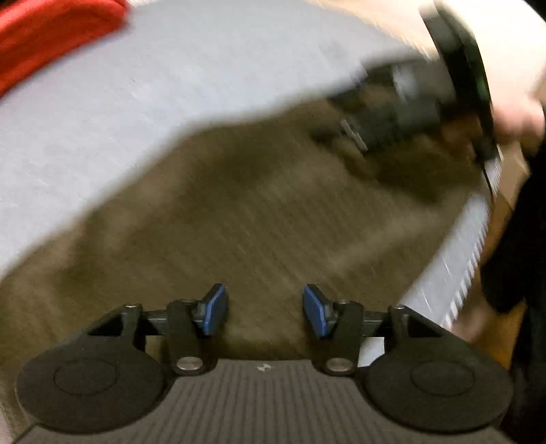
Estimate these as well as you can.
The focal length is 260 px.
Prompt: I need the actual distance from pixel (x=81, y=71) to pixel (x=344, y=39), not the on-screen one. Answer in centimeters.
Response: The distance is about 77.1 cm.

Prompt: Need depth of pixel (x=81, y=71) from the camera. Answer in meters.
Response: It's roughly 0.439 m from the lens.

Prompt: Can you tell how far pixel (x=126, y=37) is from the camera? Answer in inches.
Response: It's 21.9 in away.

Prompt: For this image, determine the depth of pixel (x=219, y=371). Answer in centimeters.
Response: Looks like 6.0 cm.

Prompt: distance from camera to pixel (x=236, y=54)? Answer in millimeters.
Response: About 467 mm from the camera.

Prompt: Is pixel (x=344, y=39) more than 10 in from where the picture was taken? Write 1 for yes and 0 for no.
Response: 1

